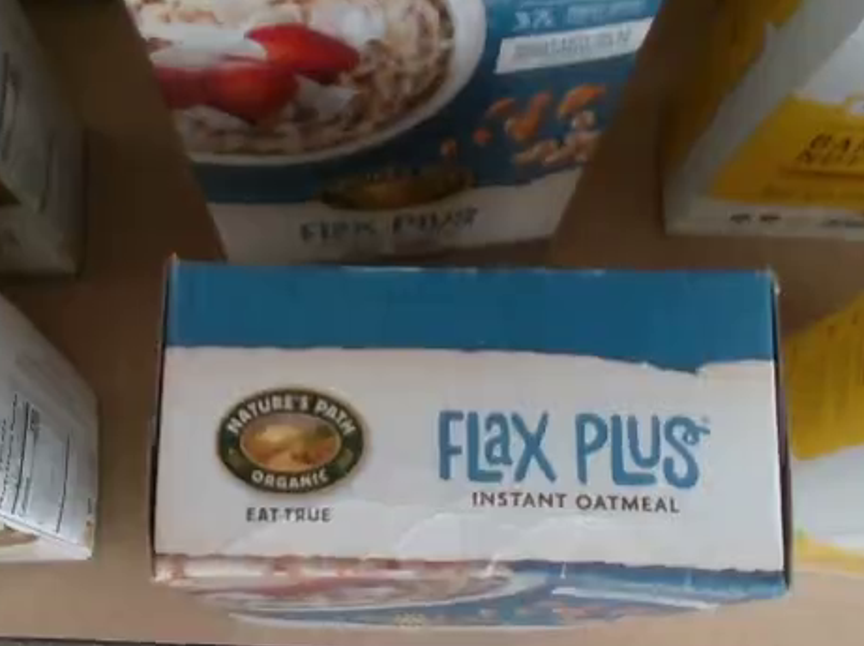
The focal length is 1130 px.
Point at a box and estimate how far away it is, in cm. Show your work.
Pixel: (400, 446)
Edge pixels: (159, 443), (781, 452)
Span in pixels = √((781 − 159)² + (452 − 443)²) = 622 px
True span ≈ 12.2 cm
Distance = focal length × true span / span in pixels = 1130 × 12.2 / 622 = 22.2 cm
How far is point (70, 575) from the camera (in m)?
0.423
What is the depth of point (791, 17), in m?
0.317
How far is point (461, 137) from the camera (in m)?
0.331
